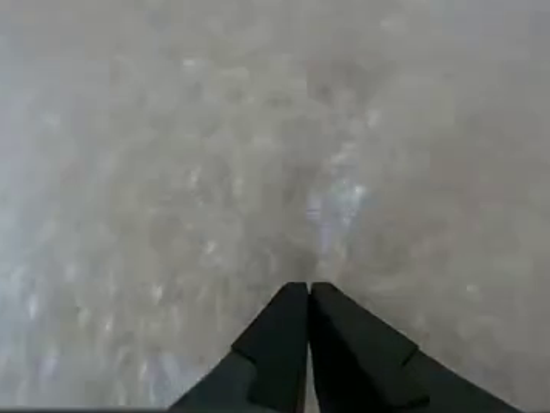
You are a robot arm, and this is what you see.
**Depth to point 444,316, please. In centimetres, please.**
10.1 cm

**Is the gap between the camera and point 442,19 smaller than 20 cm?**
yep

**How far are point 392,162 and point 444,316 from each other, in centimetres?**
3.3 cm

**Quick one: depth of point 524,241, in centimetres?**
10.1 cm

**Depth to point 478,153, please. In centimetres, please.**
10.4 cm

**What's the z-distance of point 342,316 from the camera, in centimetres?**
8.7 cm

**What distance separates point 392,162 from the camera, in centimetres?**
10.6 cm

